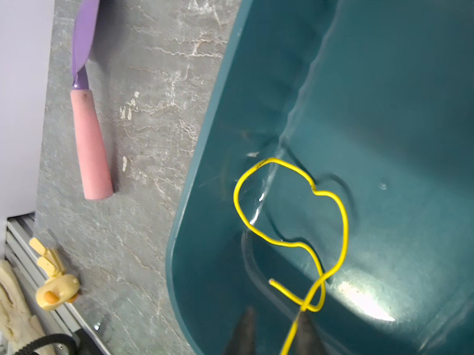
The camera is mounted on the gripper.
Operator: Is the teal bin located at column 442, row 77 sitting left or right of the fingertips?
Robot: right
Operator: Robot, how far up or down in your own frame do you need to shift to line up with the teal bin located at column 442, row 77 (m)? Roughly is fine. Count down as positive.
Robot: -0.07
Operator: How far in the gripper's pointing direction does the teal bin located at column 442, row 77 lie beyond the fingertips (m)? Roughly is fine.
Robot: 0.08
